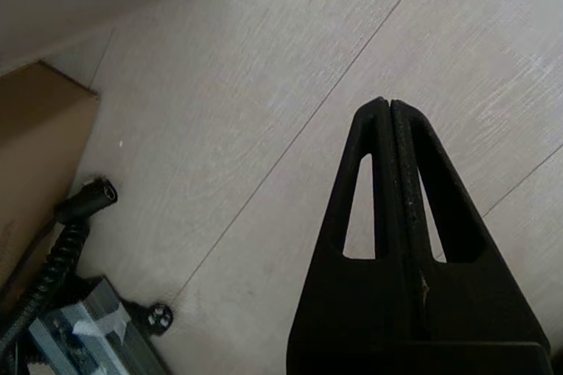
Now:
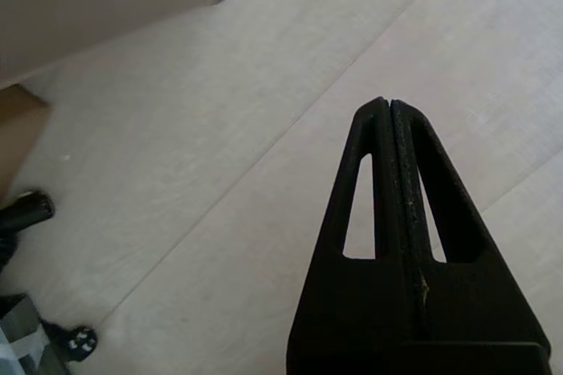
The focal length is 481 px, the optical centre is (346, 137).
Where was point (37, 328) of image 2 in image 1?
[118, 306]
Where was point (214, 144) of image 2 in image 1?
[258, 116]
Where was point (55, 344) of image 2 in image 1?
[136, 320]
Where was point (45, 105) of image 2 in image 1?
[94, 94]
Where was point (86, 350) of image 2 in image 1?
[164, 325]
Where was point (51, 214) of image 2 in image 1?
[114, 199]
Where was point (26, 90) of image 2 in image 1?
[74, 80]
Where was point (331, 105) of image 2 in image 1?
[371, 64]
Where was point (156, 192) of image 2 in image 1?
[208, 170]
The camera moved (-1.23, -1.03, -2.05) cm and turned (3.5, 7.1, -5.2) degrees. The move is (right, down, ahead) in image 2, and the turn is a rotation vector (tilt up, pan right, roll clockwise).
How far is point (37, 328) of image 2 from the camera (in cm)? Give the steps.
Same point in image 1: (118, 306)
Lens distortion: small
Corrected for the turn = (118, 306) rotated by (-3.5, -7.1, 5.2) degrees = (16, 327)
Disparity in x = 16 − 37 = -21 px
Pixels from centre = 16 − 346 = -330 px
Depth = (focal length × move right − pixels from centre × move ahead) ÷ disparity = (481 × (-1.23) − (-330) × (-2.05)) ÷ (-21) = (-591.63 − 676.5) ÷ (-21) = -1268.13 ÷ (-21) = 60.4 cm
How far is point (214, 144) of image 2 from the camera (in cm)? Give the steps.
Same point in image 1: (258, 116)
Lens distortion: small
Corrected for the turn = (258, 116) rotated by (-3.5, -7.1, 5.2) degrees = (196, 134)
Disparity in x = 196 − 214 = -18 px
Pixels from centre = 196 − 346 = -150 px
Depth = (focal length × move right − pixels from centre × move ahead) ÷ disparity = (481 × (-1.23) − (-150) × (-2.05)) ÷ (-18) = (-591.63 − 307.5) ÷ (-18) = -899.13 ÷ (-18) = 50.0 cm
